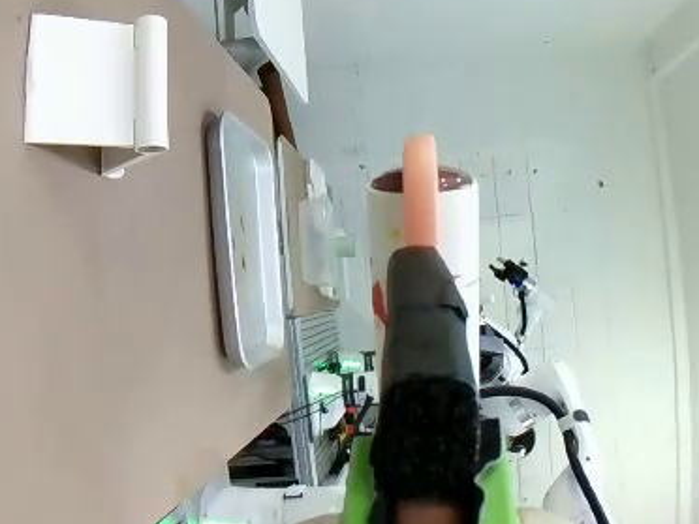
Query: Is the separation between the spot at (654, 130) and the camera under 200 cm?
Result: no
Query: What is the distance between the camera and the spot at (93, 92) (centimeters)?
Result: 48.1 cm or so.
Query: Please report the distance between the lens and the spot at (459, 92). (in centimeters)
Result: Estimated at 394.6 cm.
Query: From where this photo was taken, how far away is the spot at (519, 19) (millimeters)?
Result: That's 3502 mm.
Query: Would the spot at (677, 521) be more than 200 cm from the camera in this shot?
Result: yes
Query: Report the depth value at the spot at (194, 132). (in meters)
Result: I'd estimate 0.849 m.
